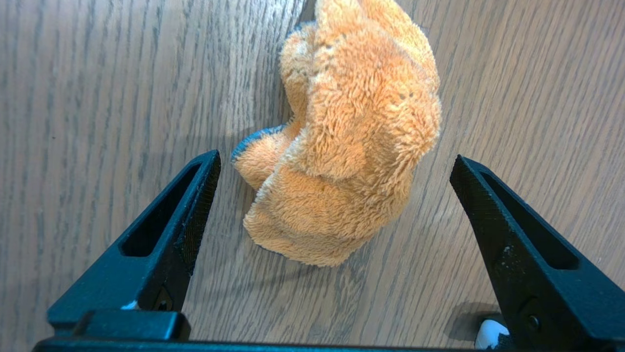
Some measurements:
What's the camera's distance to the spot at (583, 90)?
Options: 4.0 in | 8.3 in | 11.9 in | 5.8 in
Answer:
8.3 in
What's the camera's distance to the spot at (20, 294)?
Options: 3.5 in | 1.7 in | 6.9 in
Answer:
6.9 in
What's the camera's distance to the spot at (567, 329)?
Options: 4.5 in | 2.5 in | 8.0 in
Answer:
2.5 in
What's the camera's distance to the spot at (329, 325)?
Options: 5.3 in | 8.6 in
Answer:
8.6 in
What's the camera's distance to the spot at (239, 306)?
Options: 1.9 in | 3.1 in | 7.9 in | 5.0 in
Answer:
7.9 in
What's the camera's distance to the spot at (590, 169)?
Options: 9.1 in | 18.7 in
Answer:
9.1 in
